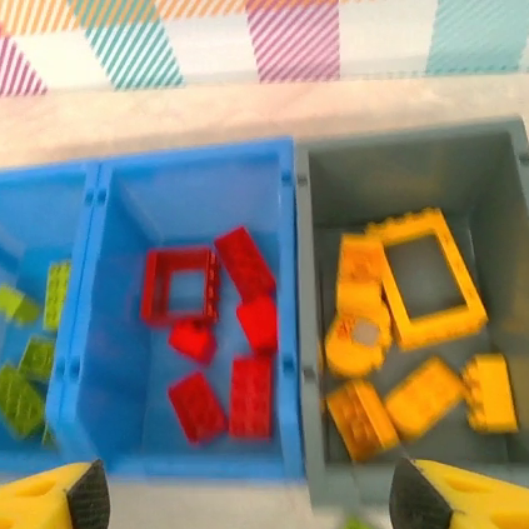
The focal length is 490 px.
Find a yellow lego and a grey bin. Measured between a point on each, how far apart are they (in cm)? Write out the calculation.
Yellow lego: at (430, 390), depth ≈ 36.2 cm
Grey bin: at (473, 169), depth ≈ 35.9 cm
Offset across the image ≈ 16.6 cm
Depth offset = 36.2 - 35.9 = 0.3 cm
Total distance = sqrt(offset across the image^2 + depth offset^2) = sqrt(16.6^2 + 0.3^2) = 16.6 cm
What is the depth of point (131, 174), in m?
0.39
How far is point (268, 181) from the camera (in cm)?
38.8
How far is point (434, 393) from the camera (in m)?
0.36
